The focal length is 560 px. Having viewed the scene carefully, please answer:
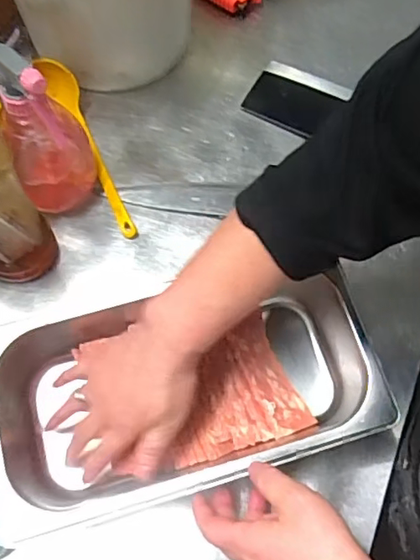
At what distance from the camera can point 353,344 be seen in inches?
18.87

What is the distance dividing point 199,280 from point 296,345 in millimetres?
172

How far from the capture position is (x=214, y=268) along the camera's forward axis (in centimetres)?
38.8

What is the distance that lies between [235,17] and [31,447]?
1.747 feet

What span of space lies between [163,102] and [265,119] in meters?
0.114

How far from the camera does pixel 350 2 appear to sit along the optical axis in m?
0.700

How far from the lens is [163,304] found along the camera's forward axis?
0.410m

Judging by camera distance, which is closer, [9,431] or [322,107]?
[9,431]

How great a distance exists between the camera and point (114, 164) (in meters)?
0.605

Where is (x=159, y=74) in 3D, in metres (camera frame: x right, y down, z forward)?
(-0.054, -0.225, 0.635)

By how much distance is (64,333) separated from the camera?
486mm

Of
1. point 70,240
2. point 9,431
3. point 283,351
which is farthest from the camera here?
point 70,240

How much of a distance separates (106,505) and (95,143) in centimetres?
36.7

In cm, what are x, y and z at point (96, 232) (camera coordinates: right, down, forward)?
(-11.3, -4.7, 57.9)

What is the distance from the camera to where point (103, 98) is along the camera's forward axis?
25.23 inches

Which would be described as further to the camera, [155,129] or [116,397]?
[155,129]

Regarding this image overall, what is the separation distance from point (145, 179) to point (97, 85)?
0.128 m

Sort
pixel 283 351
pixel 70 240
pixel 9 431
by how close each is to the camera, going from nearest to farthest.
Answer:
pixel 9 431 < pixel 283 351 < pixel 70 240

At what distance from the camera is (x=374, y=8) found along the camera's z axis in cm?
70.1

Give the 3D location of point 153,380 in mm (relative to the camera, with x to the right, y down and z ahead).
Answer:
(-40, 73, 408)

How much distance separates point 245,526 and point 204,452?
92 mm

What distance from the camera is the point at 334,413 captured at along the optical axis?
494 mm

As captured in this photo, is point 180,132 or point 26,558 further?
point 180,132
